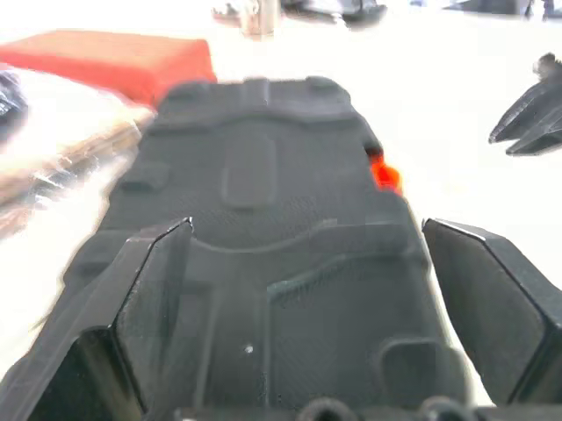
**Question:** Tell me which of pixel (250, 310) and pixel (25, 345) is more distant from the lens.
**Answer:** Pixel (25, 345)

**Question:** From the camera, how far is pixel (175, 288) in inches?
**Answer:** 3.4 in

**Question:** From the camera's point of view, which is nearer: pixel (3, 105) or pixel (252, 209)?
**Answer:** Pixel (252, 209)

